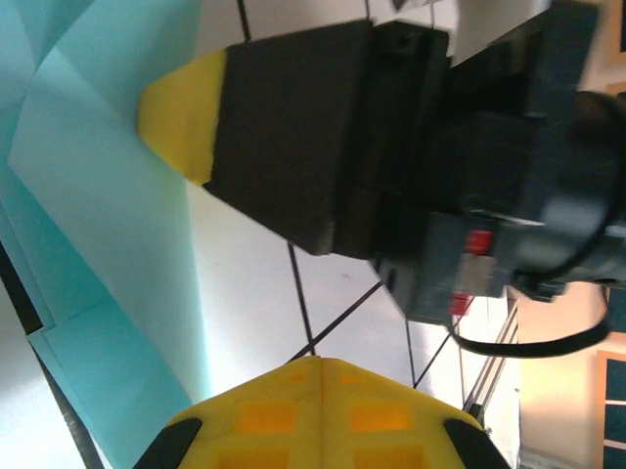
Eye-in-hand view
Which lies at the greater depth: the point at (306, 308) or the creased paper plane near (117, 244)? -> The point at (306, 308)
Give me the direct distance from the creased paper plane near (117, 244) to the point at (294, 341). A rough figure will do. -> Approx. 95 mm
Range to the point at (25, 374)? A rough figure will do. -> Approx. 99 mm
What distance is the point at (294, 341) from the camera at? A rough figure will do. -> Approx. 182 mm
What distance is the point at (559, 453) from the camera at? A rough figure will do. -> Approx. 614 mm
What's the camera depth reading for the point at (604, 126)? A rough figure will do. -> Approx. 100 mm
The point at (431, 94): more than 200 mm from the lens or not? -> No
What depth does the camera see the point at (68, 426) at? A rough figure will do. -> Approx. 107 mm
